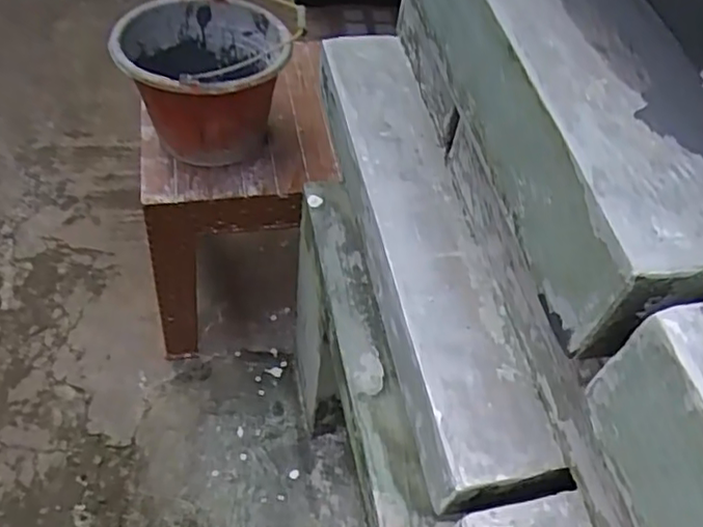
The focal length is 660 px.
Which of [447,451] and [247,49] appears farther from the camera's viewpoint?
[247,49]

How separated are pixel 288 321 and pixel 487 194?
94.5 centimetres

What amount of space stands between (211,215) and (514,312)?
0.708 meters

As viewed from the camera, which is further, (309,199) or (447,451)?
(309,199)

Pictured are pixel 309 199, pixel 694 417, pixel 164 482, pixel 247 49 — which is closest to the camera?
pixel 694 417

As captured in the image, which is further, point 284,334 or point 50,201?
point 50,201

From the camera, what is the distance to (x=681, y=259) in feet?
0.812

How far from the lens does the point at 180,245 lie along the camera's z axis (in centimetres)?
116.5

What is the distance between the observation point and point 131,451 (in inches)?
50.39

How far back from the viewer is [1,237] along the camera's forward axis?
5.031 ft

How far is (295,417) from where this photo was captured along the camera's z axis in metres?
1.303

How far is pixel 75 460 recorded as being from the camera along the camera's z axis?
1.270 m

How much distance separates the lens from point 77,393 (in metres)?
1.342

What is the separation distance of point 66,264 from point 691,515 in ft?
4.912

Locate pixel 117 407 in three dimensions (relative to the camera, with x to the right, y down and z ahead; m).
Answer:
(-0.467, 0.288, 1.335)

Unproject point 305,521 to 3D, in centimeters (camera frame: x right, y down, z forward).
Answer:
(-8.3, 47.1, 120.8)

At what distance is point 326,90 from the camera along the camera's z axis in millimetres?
757

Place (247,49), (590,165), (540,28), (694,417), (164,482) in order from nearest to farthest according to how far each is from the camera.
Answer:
(694,417)
(590,165)
(540,28)
(247,49)
(164,482)

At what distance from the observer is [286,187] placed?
3.910ft

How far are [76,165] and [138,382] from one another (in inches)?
25.45

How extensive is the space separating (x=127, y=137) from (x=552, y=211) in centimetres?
160.4

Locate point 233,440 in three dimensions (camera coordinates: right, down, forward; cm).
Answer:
(-23.1, 34.6, 129.6)

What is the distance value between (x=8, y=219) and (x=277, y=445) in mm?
857
